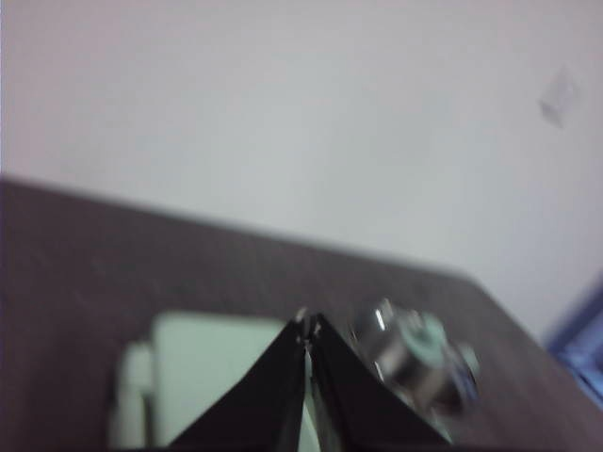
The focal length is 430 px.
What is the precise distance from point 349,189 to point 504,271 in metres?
0.650

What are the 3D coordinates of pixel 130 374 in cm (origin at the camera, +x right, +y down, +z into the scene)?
(-15.5, 12.9, 37.5)

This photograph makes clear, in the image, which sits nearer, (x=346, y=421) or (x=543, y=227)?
(x=346, y=421)

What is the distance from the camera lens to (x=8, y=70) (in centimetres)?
58.4

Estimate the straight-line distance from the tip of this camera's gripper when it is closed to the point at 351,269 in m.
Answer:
0.799

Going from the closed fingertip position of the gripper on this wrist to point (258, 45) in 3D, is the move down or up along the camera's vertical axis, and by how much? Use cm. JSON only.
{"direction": "up", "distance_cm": 31.4}

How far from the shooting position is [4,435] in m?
0.360

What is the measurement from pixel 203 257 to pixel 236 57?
1.064 ft

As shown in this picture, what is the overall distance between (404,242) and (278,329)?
616 millimetres

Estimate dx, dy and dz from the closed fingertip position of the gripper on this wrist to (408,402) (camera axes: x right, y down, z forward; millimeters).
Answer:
(104, 156, 330)

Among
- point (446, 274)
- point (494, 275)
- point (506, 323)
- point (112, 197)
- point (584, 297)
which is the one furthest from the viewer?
point (584, 297)

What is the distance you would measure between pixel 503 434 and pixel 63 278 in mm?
672

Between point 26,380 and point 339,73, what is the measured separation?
24.53 inches

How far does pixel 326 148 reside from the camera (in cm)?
82.2

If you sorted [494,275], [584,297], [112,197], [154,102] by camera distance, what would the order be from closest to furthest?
[154,102] → [112,197] → [494,275] → [584,297]

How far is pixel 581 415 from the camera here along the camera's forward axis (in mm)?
818

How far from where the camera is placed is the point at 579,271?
141.3cm

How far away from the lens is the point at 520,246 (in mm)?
1216

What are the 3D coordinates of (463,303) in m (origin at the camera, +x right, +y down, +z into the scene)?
(0.366, 0.184, 1.019)

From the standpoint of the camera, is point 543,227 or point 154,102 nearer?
point 154,102

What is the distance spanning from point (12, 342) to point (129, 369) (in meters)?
0.153

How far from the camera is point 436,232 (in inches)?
42.03

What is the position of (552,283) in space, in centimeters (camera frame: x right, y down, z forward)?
(79.6, 18.8, 140.5)

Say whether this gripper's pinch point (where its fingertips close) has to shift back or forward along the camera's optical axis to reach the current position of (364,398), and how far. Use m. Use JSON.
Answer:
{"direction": "back", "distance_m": 0.045}

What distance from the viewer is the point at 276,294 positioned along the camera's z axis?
2.332 ft

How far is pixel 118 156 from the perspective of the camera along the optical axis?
2.290ft
